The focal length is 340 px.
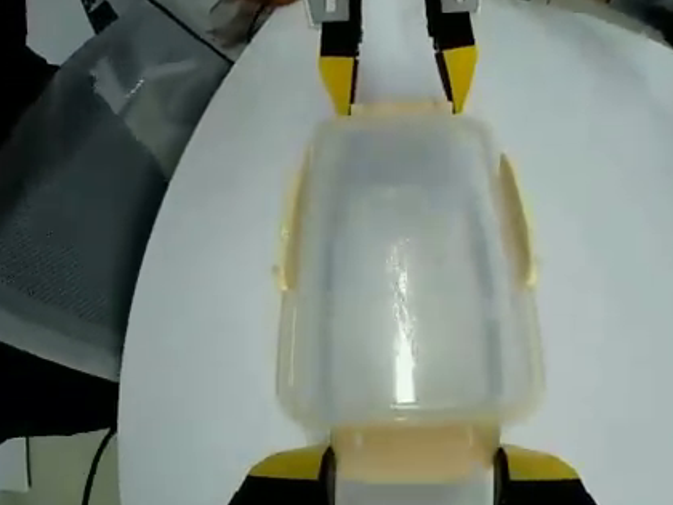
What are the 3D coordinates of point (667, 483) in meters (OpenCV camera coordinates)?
(0.219, 0.153, 0.103)

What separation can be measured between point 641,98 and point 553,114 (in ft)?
0.689

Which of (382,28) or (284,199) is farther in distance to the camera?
(382,28)

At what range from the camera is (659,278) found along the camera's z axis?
179 mm

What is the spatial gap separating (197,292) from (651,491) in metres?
0.360

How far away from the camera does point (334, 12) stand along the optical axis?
16.4 centimetres

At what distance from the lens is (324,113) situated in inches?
12.52

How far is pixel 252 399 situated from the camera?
0.195 metres

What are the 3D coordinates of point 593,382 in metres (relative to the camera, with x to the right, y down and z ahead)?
(0.161, 0.079, 0.158)

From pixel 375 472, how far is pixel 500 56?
1.494 feet

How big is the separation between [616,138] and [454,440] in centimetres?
35.4

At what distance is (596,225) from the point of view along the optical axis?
0.212 meters

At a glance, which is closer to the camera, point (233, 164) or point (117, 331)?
point (117, 331)

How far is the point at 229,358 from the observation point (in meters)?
0.212

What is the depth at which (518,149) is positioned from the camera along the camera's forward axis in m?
0.260

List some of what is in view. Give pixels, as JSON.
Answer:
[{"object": "container", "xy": [407, 279]}, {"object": "grey chair", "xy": [56, 215]}]

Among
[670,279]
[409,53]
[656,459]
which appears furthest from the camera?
[409,53]

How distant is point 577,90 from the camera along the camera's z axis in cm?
30.3
